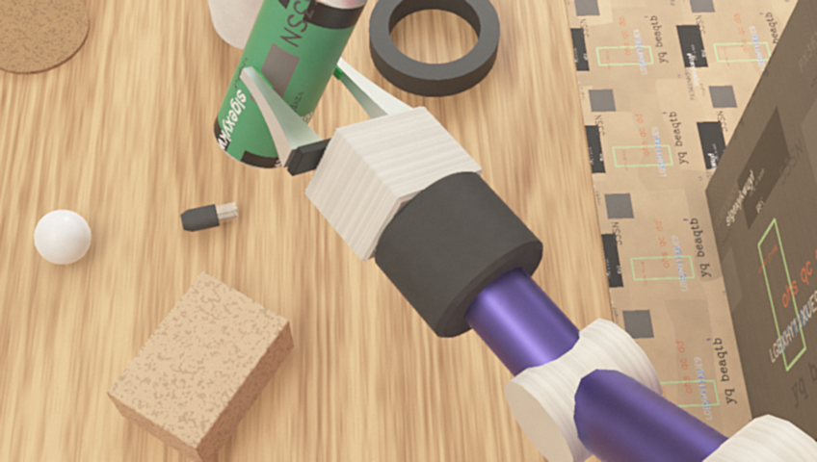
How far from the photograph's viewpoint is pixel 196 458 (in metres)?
0.73

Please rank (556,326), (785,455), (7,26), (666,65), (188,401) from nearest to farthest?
(785,455), (556,326), (188,401), (7,26), (666,65)

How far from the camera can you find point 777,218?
4.446ft

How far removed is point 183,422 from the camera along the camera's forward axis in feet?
2.33

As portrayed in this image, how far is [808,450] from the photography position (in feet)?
1.39

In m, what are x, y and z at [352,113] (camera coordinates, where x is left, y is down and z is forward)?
(0.046, -0.095, 0.884)

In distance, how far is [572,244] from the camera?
828mm

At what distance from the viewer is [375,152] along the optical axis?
0.58 metres

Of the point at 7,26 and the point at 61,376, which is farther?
the point at 7,26

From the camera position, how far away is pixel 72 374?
773 millimetres

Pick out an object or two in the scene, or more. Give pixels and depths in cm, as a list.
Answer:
- ball (62,237): 78.4 cm
- box (202,369): 72.6 cm

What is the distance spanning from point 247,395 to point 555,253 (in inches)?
9.97

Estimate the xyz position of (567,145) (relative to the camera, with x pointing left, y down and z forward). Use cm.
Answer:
(-12.7, -6.8, 87.1)

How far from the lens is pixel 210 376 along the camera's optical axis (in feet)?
2.38

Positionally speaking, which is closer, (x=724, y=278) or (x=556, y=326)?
(x=556, y=326)

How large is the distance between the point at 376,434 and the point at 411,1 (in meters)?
0.37

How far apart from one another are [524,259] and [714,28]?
4.421 ft

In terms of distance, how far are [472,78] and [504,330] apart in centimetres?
37.5
